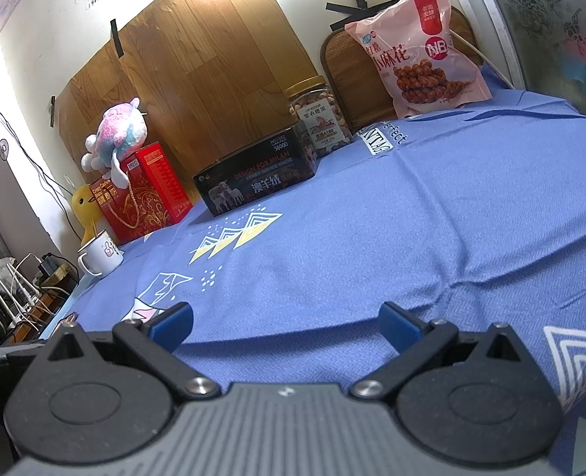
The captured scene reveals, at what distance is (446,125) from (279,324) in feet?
1.171

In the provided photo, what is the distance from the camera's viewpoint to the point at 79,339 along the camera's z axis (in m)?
0.063

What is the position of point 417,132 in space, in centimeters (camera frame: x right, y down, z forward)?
(18.9, -15.7, 37.3)

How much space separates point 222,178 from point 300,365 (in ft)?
1.233

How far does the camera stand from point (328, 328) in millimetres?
170

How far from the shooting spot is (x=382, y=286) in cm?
18.0

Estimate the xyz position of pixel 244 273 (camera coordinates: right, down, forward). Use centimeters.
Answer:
(-4.9, 3.6, 28.1)

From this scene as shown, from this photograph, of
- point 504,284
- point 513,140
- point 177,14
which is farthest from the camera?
point 177,14

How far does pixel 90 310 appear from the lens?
0.396 metres

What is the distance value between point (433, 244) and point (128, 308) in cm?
37.4

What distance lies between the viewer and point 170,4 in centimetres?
44.8

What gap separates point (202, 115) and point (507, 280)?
67.6 cm

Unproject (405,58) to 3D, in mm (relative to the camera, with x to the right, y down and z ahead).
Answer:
(206, -321, 402)

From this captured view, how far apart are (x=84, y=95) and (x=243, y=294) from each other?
31.03 inches

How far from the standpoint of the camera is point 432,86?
1.334 ft

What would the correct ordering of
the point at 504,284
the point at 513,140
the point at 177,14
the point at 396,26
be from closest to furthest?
the point at 504,284
the point at 513,140
the point at 396,26
the point at 177,14

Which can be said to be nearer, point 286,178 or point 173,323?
point 173,323

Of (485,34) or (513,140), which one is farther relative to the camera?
(485,34)

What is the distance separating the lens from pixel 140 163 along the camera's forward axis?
55.2 centimetres

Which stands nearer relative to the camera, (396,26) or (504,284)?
(504,284)

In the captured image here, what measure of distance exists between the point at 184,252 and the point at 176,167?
380mm

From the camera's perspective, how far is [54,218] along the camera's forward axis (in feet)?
2.273

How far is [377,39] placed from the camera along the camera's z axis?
417 millimetres
